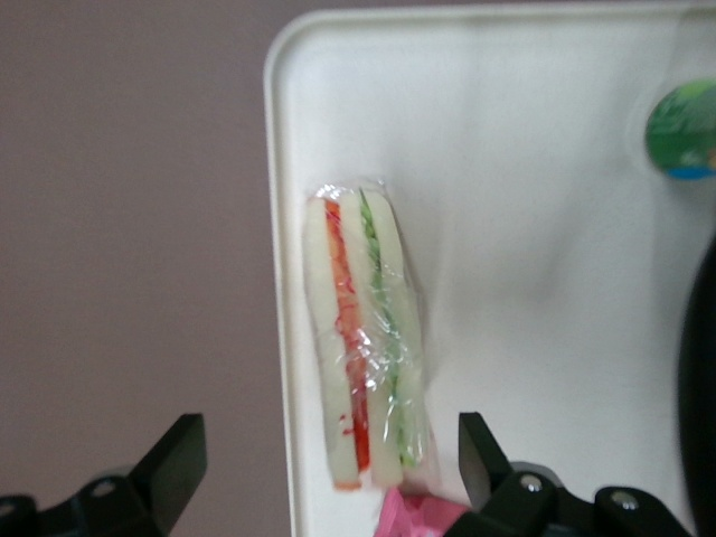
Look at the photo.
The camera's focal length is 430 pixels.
> What distance is the tray at [537, 167] from the camera at in inches? A rough figure will do.
9 inches
> how far is it the point at [45, 492] to the tray at [537, 167]
(Unit: inches) A rough figure will do.
17 inches
> Please report the distance between the lens and the wedge at [364, 337]. (Unit: inches) A rough figure will do.
10 inches
> Of the point at [45, 492] and the point at [138, 151], which has the smaller depth?
The point at [138, 151]
> Estimate how far the wedge at [364, 337] lies from the point at [17, 181] in the physical scene. (Unit: inches) A rough figure will do.
9 inches
> Which one is more distant from the lens: the point at [329, 24] or the point at [17, 181]?
The point at [17, 181]
